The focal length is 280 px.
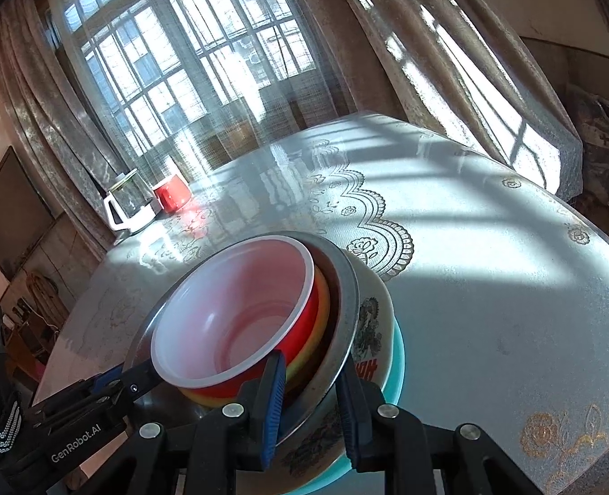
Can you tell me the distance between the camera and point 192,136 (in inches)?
43.32

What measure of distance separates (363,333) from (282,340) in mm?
52

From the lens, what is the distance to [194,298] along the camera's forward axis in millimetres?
183

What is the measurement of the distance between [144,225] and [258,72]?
75.7 centimetres

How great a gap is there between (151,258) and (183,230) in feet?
0.30

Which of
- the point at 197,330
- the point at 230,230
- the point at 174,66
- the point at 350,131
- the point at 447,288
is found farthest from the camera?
the point at 174,66

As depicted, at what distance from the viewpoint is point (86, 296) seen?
0.55m

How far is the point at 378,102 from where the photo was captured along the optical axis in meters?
0.91

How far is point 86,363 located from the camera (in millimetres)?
317

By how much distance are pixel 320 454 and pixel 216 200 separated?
579 mm

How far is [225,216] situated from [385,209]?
0.30m

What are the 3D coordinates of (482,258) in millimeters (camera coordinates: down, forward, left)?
(5, 209, -159)

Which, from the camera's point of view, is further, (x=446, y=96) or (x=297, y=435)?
(x=446, y=96)

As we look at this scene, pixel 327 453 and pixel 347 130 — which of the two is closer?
pixel 327 453

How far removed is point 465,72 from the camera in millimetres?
688

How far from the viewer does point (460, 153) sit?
0.38m

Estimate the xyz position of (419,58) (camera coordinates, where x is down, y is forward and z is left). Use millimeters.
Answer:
(-636, 692, -365)

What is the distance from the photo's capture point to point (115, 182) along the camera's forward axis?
0.67m

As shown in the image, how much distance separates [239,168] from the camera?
75.4cm

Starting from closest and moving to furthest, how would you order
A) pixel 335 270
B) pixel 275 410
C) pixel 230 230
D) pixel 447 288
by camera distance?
pixel 275 410 → pixel 335 270 → pixel 447 288 → pixel 230 230

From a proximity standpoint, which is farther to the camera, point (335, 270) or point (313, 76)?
point (313, 76)

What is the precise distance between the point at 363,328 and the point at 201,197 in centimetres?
63.5

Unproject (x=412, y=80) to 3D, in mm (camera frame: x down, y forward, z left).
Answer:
(-555, 726, -339)
